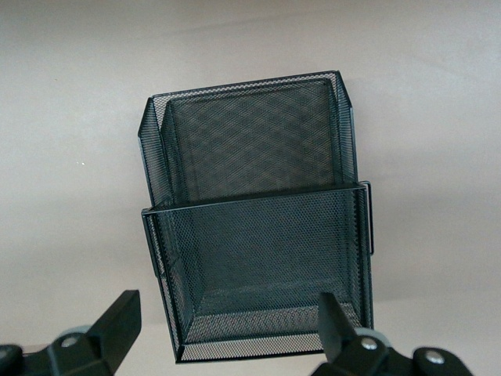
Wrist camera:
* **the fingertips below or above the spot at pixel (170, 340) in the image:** above
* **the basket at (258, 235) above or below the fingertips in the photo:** above
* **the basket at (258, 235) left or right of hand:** right
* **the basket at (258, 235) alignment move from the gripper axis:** 2.4 centimeters right / 5.0 centimeters down
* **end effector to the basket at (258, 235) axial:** 31.4 centimeters
